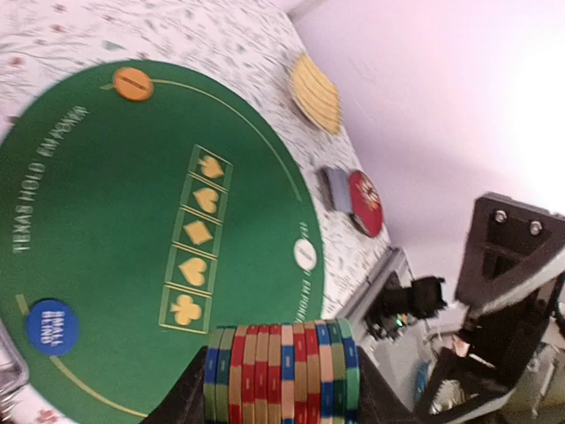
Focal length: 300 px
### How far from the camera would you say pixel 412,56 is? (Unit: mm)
623

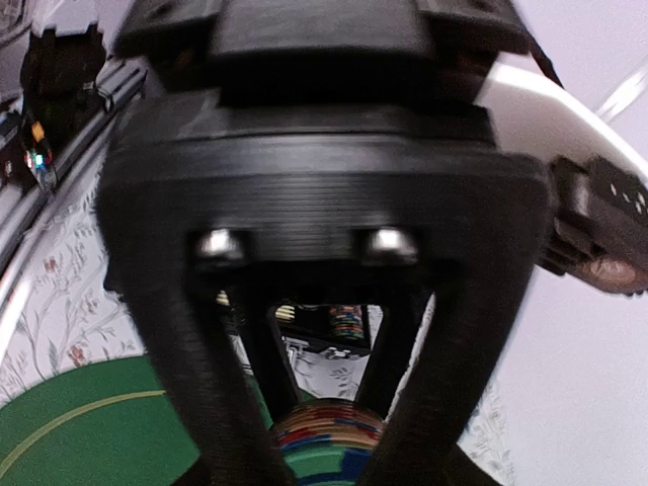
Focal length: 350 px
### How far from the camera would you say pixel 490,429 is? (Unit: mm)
467

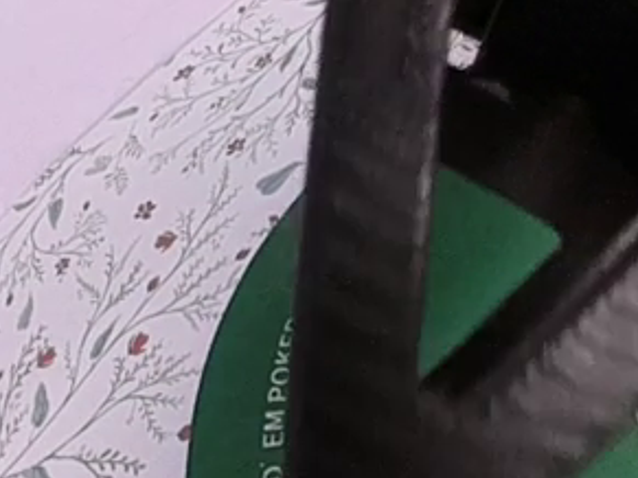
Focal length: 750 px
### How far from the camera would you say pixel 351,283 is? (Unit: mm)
57

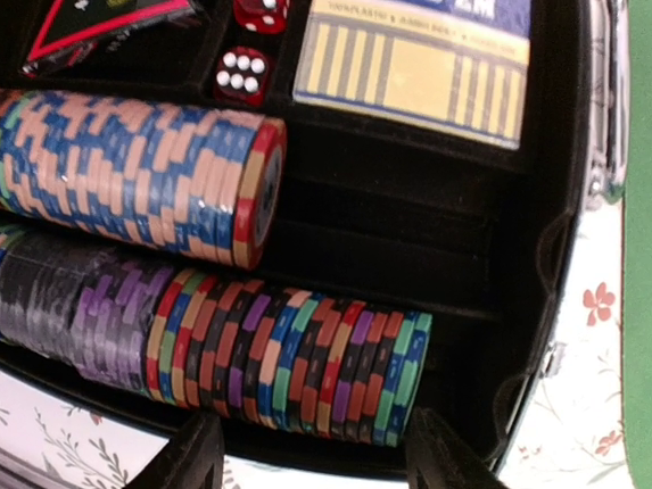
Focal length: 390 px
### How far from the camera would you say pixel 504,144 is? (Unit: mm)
98

